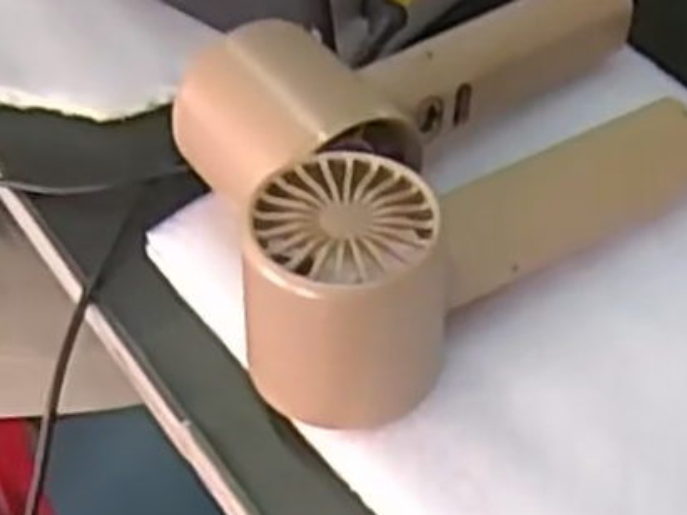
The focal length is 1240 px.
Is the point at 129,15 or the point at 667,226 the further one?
the point at 129,15

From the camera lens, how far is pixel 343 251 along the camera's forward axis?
0.326 meters

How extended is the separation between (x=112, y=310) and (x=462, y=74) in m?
0.134

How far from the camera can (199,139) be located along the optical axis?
384mm

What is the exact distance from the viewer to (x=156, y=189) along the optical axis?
41.7 cm

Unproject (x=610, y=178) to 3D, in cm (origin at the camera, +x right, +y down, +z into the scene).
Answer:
(8.5, -2.5, 39.1)

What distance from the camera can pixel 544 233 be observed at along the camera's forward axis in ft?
1.274

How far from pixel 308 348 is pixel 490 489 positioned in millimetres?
63

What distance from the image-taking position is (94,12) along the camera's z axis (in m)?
0.485

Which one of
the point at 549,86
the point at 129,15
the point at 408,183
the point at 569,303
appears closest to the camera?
the point at 408,183

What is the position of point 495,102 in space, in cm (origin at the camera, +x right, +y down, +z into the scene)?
(5.0, -5.1, 40.8)

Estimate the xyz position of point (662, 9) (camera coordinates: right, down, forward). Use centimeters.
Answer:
(11.9, -9.2, 46.1)

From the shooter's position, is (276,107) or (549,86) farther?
(549,86)

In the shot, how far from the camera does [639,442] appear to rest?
1.123 ft

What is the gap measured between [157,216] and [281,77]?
0.064 metres

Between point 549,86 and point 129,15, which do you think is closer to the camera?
point 549,86

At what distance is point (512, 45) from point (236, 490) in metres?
0.168

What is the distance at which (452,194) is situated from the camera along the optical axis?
38.8 centimetres

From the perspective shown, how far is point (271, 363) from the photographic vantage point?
354 mm

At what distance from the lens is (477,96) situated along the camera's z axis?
0.403 meters

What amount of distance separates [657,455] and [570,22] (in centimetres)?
15.6

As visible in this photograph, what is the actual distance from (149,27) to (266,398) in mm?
179

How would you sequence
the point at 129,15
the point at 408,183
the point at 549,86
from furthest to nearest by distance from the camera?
the point at 129,15, the point at 549,86, the point at 408,183
